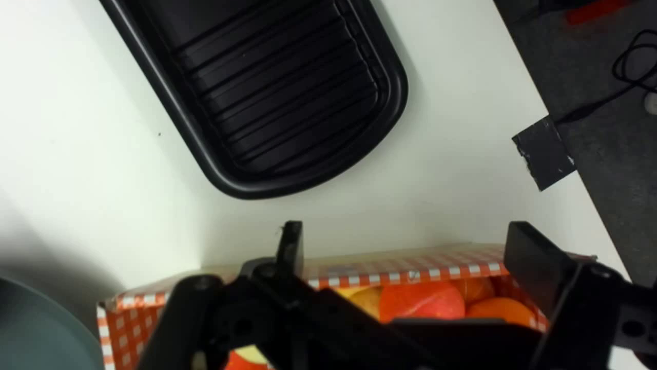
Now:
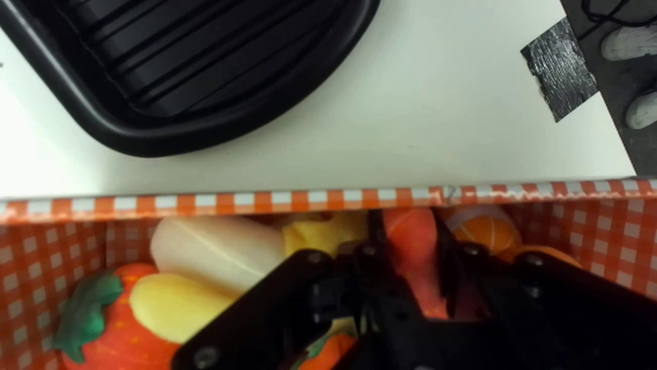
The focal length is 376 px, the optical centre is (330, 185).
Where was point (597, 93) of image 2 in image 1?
[574, 172]
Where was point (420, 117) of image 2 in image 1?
[432, 182]
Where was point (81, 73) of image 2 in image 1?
[210, 146]
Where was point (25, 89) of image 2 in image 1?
[170, 149]
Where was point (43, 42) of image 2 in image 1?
[192, 128]
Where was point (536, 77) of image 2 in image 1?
[523, 157]
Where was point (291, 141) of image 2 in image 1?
[337, 193]
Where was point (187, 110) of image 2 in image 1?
[270, 169]
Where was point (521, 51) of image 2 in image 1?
[512, 138]
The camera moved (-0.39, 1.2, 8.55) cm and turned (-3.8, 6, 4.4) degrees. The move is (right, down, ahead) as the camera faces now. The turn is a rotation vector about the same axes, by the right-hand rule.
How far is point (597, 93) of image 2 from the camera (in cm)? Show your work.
Same point in image 1: (574, 172)
Lens distortion: small
Without the rotation = (574, 172) rotated by (3.8, -6, -4.4) degrees = (520, 132)
Disparity in x = 520 - 597 = -77 px
Pixels from centre = 520 - 330 = 190 px
Depth = (focal length * move right - pixels from centre * move ahead) / disparity = (376 * (-0.39) - 190 * 8.55) / (-77) = (-146.64 - 1624.5) / (-77) = -1771.14 / (-77) = 23.0 cm
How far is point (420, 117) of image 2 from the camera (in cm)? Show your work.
Same point in image 1: (432, 182)
Lens distortion: small
Without the rotation = (432, 182) rotated by (3.8, -6, -4.4) degrees = (390, 151)
Disparity in y = 151 - 117 = 34 px
Pixels from centre = 151 - 185 = -34 px
Depth = (focal length * move down - pixels from centre * move ahead) / disparity = (376 * 1.2 - (-34) * 8.55) / 34 = (451.2 - (-290.7)) / 34 = 741.9 / 34 = 21.8 cm
